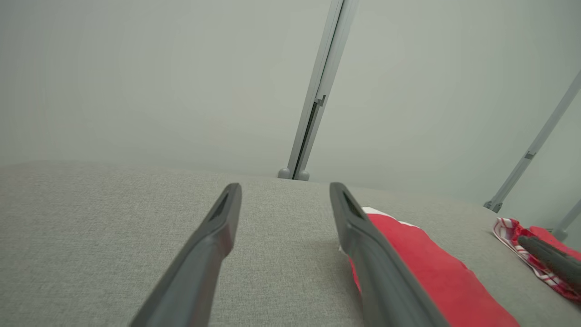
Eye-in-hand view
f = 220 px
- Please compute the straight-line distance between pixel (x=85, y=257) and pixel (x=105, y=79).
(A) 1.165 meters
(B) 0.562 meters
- B
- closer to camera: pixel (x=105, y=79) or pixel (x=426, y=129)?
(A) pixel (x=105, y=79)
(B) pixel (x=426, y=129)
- A
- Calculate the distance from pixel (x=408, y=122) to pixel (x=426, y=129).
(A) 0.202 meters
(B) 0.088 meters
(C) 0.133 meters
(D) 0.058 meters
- B
